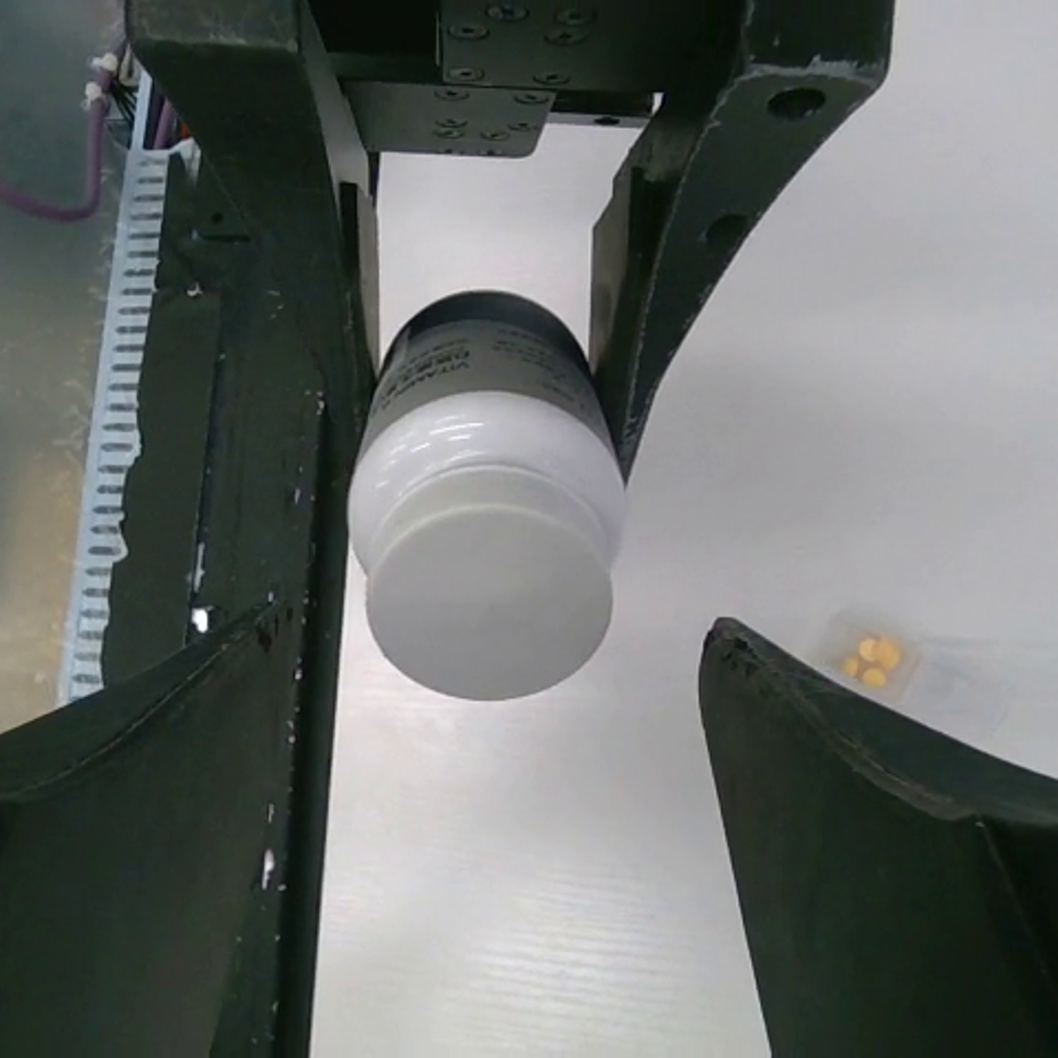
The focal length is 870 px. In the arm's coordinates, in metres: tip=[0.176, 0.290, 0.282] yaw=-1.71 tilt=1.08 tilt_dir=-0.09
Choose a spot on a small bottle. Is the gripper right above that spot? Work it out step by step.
Small bottle: pixel (488, 501)
Going straight down, the gripper lands at: (491, 632)
Offset right in the image ≈ 0.002 m
Offset up in the image ≈ 0.016 m
Image right, in the arm's axes = (cos(yaw), sin(yaw)) = (cos(-1.71), sin(-1.71)) = (-0.139, -0.990)
Image up, in the arm's axes = (-sin(yaw), cos(yaw)) = (0.990, -0.139)
Move = offset right × image right + offset up × image up = 0.002 × (-0.139, -0.990) + 0.016 × (0.990, -0.139) = (0.016, -0.004) m
Target = tip + move = (0.176, 0.290) + (0.016, -0.004) = (0.192, 0.286) m
Distance to move = √(0.016² + (-0.004)²) = 0.016 m
Lined up (within 0.02 m)? 0.016 < 0.02, so yes
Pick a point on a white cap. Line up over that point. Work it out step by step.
White cap: pixel (488, 578)
Going straight down, the gripper lands at: (491, 632)
Offset right in the image ≈ 0.001 m
Offset up in the image ≈ 0.007 m
Image right, in the arm's axes = (cos(yaw), sin(yaw)) = (cos(-1.71), sin(-1.71)) = (-0.139, -0.990)
Image up, in the arm's axes = (-sin(yaw), cos(yaw)) = (0.990, -0.139)
Move = offset right × image right + offset up × image up = 0.001 × (-0.139, -0.990) + 0.007 × (0.990, -0.139) = (0.007, -0.002) m
Target = tip + move = (0.176, 0.290) + (0.007, -0.002) = (0.183, 0.288) m
Distance to move = √(0.007² + (-0.002)²) = 0.007 m
Already lined up (within 0.02 m)? 0.007 < 0.02, so yes
